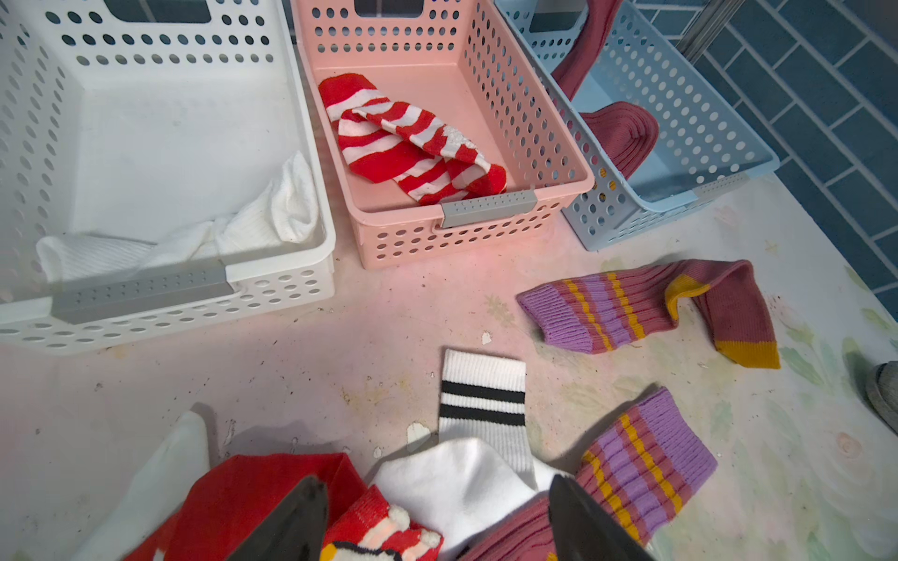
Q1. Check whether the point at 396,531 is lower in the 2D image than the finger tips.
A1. Yes.

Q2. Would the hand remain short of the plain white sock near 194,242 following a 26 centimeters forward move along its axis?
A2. no

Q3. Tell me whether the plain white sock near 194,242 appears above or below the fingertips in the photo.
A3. In the photo, the plain white sock near 194,242 is above the fingertips.

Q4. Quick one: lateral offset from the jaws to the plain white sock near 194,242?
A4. 18.8 centimeters to the left, approximately.

